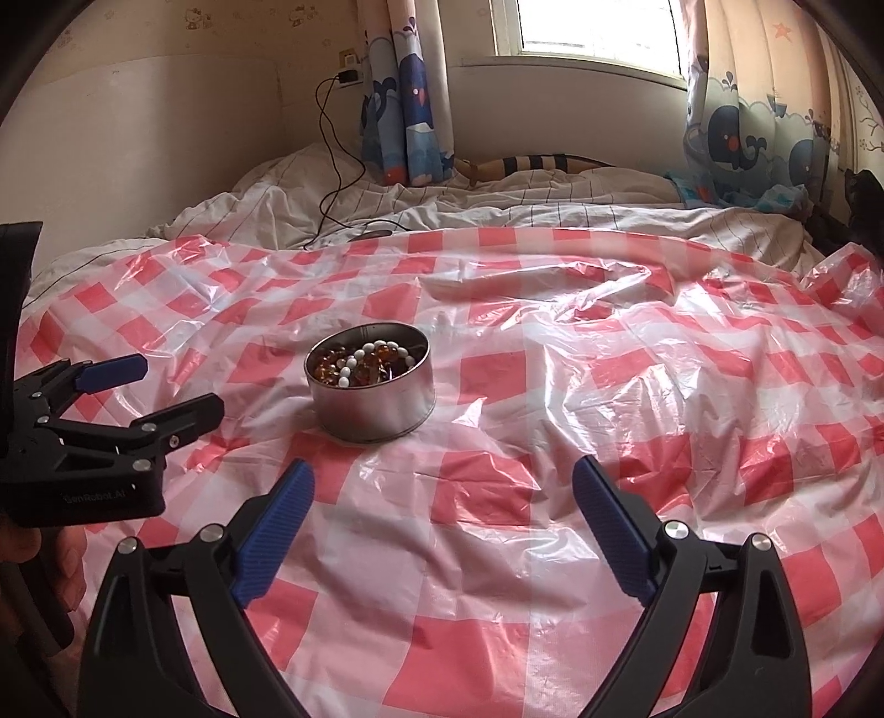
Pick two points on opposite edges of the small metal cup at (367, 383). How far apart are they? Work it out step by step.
Real span ≈ 8.9 cm
Edges: (311, 393), (432, 373)
Apparent span = √((432 - 311)² + (393 - 373)²) = 123 px
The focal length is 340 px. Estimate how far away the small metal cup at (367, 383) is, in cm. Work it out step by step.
Distance = focal length · real span / apparent span = 340 · 8.9 / 123 = 24.6 cm
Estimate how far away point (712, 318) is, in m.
0.324
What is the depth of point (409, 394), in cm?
23.4
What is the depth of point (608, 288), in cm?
38.3
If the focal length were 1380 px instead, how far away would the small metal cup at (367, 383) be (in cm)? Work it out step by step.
Distance = focal length · real span / apparent span = 1380 · 8.9 / 123 = 99.9 cm
